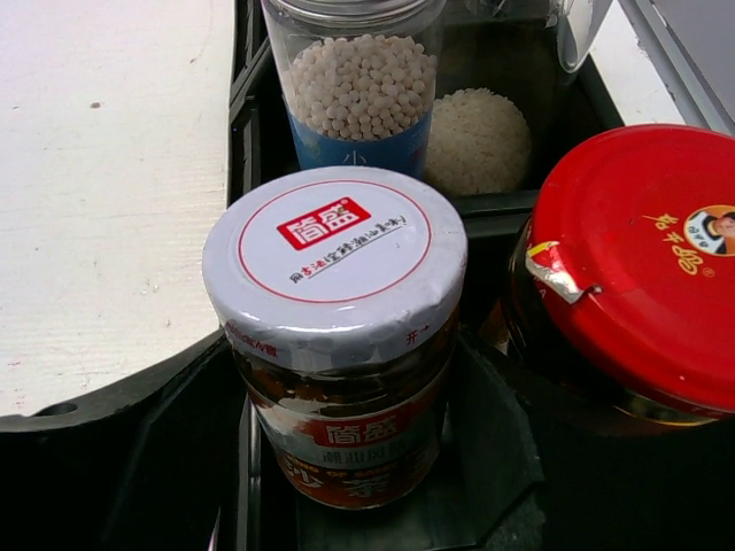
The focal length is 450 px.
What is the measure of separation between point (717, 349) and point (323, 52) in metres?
0.122

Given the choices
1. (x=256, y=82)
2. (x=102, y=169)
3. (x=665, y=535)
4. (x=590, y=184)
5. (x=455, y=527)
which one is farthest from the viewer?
(x=102, y=169)

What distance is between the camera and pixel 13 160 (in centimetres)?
28.6

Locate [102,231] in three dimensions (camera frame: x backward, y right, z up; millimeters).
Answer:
(-259, -154, 30)

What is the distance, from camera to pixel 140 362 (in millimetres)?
223

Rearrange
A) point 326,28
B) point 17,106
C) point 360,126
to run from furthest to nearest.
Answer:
point 17,106, point 360,126, point 326,28

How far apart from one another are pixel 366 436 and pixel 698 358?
7.3 cm

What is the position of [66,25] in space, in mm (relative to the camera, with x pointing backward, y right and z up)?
(-346, -235, 200)

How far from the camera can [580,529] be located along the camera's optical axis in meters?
0.063

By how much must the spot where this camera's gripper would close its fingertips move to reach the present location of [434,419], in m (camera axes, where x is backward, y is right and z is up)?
(0.019, 0.026, -0.023)

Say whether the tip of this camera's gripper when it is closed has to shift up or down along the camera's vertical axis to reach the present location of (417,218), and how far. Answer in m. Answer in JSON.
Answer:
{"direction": "up", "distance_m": 0.032}

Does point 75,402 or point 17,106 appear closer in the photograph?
point 75,402

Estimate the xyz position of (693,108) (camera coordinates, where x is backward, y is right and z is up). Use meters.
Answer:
(-0.316, 0.231, 0.124)

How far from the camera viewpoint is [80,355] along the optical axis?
0.740 feet

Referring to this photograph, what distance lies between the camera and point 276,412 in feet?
0.369

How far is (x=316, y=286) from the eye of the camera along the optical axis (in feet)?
0.310

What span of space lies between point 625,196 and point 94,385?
0.236 metres

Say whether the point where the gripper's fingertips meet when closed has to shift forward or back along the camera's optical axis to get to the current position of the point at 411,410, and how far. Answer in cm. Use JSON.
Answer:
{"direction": "back", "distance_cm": 3.7}

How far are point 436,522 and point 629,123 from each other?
10.54 inches

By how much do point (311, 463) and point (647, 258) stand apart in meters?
0.098

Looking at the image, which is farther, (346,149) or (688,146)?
(346,149)

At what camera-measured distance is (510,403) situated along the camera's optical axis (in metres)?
0.084

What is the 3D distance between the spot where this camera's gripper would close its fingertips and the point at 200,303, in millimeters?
120

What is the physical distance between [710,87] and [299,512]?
40.0cm

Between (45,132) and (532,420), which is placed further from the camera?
(45,132)

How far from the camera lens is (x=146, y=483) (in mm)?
78

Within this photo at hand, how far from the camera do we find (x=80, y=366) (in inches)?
8.76
